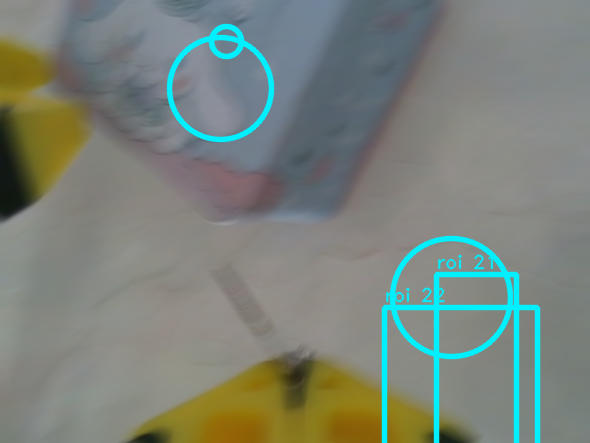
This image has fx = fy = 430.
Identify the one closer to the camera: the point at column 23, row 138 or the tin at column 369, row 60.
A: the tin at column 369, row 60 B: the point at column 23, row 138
B
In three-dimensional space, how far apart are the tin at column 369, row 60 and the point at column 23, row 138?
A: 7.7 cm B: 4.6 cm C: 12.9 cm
C
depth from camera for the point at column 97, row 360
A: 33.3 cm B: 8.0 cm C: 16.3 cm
A
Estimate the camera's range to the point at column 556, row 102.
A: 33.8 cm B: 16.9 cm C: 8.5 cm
B
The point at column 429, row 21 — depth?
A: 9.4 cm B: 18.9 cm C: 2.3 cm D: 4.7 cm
B
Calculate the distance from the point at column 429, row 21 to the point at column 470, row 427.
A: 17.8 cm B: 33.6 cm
A
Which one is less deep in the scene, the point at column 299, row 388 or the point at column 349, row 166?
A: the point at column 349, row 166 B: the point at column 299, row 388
B
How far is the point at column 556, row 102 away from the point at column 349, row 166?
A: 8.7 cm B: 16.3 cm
A
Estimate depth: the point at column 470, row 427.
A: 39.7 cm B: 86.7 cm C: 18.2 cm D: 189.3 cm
C
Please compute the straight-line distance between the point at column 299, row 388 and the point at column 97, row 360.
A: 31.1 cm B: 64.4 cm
A
